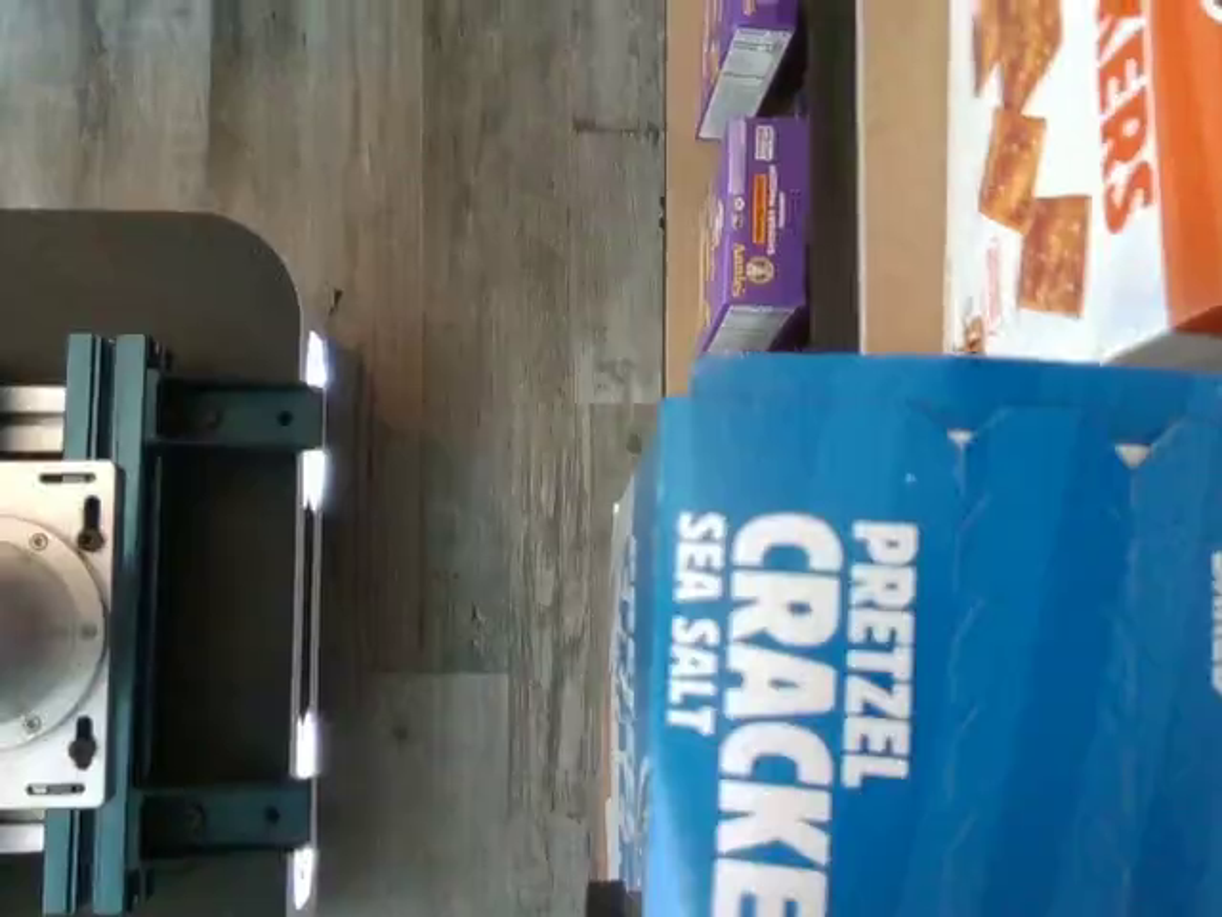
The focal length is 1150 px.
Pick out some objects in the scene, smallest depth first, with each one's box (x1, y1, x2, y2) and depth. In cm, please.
orange and white cracker box: [945, 0, 1222, 361]; 25.2 cm
brown cardboard box: [666, 0, 949, 394]; 35.9 cm
dark green metal frame: [44, 334, 325, 917]; 65.2 cm
purple snack box: [699, 118, 810, 353]; 80.8 cm
purple snack box: [697, 0, 800, 139]; 85.9 cm

